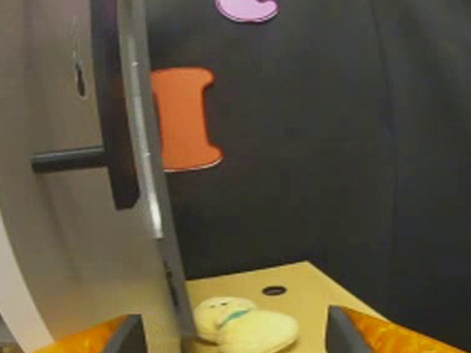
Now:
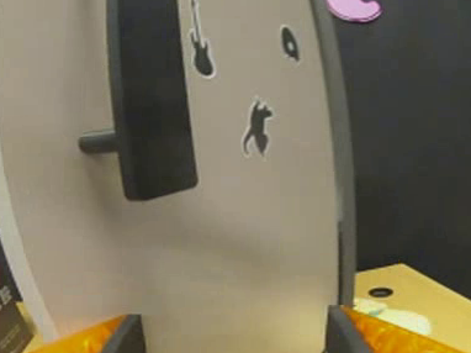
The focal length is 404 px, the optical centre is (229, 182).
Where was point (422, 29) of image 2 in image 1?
[323, 26]
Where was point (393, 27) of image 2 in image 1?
[291, 26]
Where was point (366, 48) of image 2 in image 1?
[259, 49]
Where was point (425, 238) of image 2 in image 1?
[331, 237]
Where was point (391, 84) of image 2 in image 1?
[285, 84]
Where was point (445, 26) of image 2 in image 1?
[349, 23]
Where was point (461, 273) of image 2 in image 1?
[370, 270]
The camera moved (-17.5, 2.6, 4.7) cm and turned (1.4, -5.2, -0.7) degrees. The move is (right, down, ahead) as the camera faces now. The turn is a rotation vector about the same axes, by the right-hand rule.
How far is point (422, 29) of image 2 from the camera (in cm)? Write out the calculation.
Match in image 1: (323, 26)
Lens distortion: too large to triangulate
Estimated depth: about 93.0 cm
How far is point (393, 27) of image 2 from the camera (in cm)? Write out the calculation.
Match in image 1: (291, 26)
Lens distortion: too large to triangulate
Estimated depth: about 92.2 cm
